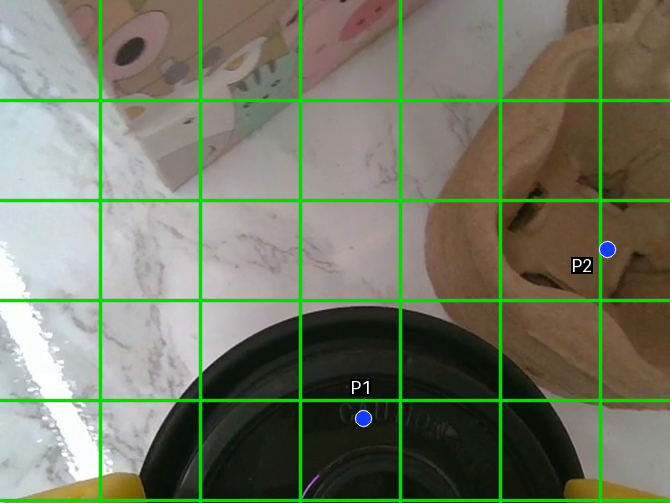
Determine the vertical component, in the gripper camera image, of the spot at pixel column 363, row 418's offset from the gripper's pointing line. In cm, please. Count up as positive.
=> +1.4
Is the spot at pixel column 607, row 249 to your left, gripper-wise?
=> no
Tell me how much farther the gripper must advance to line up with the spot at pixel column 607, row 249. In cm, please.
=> 11.1
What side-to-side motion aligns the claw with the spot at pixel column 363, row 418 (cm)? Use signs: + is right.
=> +0.2
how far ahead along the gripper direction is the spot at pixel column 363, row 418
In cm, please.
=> 0.5
